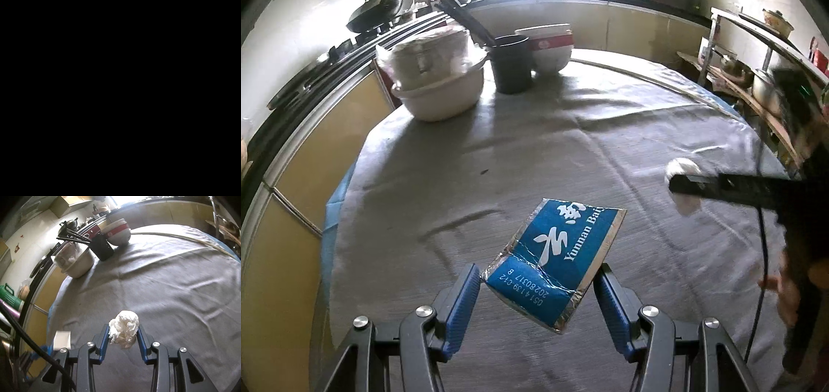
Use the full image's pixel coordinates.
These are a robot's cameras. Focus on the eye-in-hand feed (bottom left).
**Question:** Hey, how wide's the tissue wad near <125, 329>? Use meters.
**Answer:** 0.036 meters.

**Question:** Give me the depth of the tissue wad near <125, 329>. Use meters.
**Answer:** 0.106 meters.

